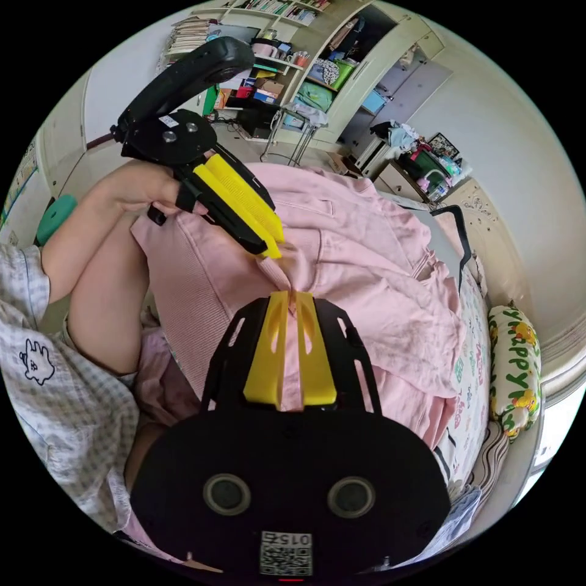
[request] Depth check: is point 220,202 in front of point 159,267 from the camera's point of view?
A: No
B: Yes
[reply] B
[request] Depth check: is point 162,348 in front of point 296,188 from the camera's point of view?
A: Yes
B: No
[reply] B
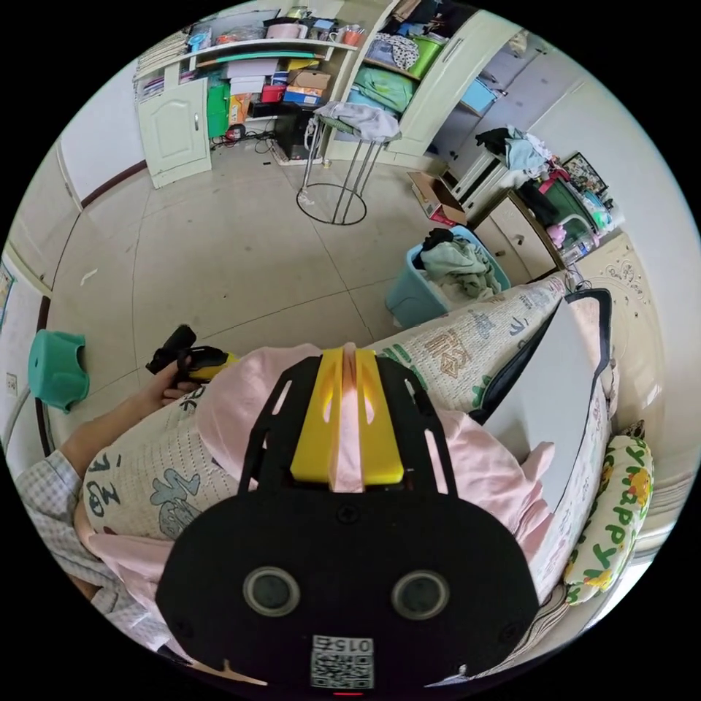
[request] Depth check: is point 475,474 in front of point 455,201 from the camera's point of view?
A: Yes
B: No
[reply] A
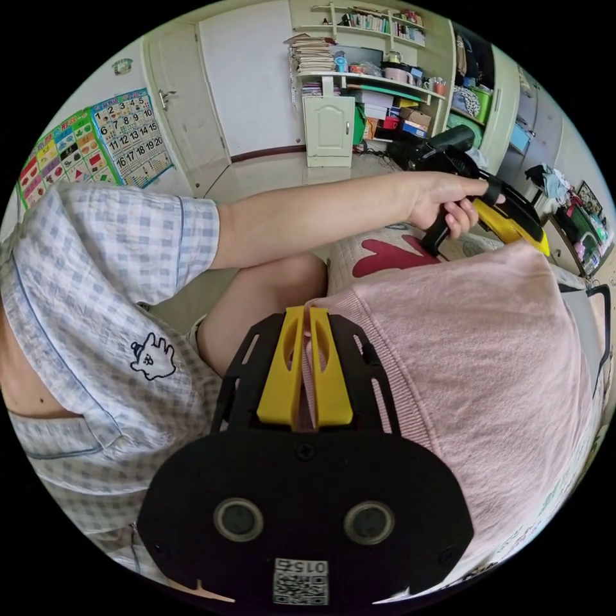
[request] Depth check: is point 237,162 in front of point 301,178 from the camera's point of view?
A: No
B: Yes
[reply] A
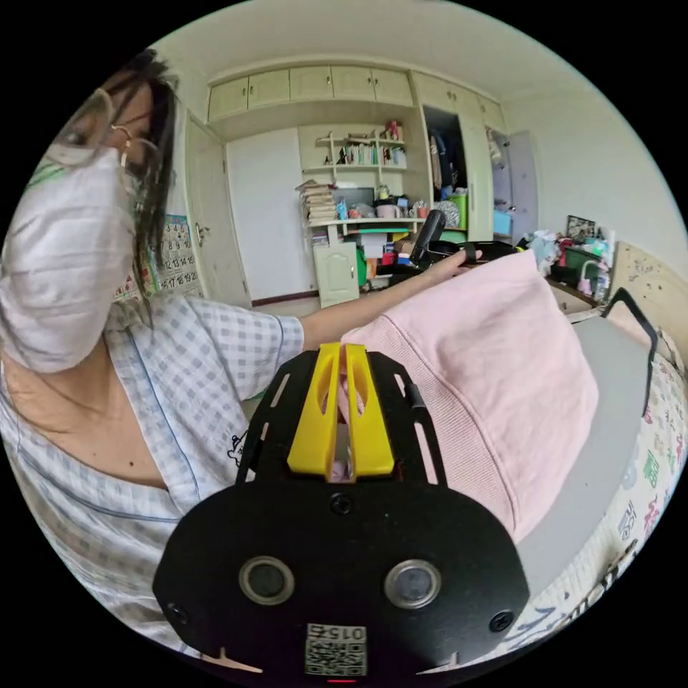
[request] Depth check: is point 269,272 in front of point 411,228 from the camera's point of view?
A: No
B: Yes
[reply] A
